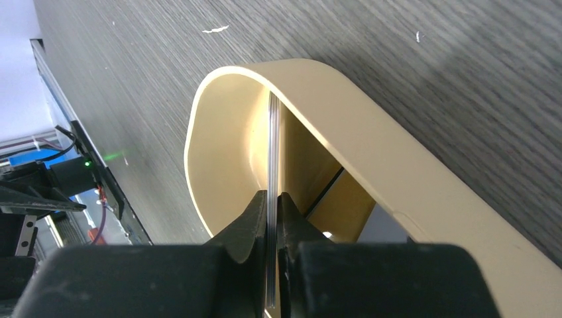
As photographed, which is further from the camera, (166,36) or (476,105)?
(166,36)

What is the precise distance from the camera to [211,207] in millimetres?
156

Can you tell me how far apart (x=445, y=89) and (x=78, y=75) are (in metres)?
0.481

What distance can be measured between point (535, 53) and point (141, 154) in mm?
342

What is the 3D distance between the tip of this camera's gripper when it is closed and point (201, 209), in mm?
39

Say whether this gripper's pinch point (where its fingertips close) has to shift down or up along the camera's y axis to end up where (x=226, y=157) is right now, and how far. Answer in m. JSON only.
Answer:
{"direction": "up", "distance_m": 0.021}

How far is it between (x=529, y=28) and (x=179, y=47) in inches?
7.23

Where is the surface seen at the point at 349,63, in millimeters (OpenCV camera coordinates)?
(28, -39, 112)

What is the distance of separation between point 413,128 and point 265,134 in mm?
77

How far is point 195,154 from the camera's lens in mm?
142

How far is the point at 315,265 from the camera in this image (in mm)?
33

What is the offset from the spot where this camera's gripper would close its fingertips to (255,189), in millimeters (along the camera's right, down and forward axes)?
(-10, -2, 21)

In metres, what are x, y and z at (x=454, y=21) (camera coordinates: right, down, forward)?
(0.052, -0.042, 0.084)

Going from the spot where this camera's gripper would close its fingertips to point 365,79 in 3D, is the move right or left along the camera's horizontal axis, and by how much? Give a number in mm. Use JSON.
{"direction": "right", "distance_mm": 37}

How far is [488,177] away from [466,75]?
3.3cm

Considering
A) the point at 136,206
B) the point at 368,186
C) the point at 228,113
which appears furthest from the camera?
the point at 136,206

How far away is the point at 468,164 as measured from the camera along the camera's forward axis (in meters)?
0.095

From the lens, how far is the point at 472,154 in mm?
93

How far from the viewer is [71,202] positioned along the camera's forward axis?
0.940ft

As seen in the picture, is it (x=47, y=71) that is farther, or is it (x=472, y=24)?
(x=47, y=71)

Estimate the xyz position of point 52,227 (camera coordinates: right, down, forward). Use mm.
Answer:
(-2648, 764, 3327)

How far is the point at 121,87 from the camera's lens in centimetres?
30.3

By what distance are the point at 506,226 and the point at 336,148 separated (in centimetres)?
5.7

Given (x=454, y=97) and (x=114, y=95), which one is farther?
(x=114, y=95)

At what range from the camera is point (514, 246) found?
3.09 inches

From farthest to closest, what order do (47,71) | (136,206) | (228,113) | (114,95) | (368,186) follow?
(47,71)
(136,206)
(114,95)
(228,113)
(368,186)

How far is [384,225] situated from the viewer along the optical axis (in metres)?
0.113
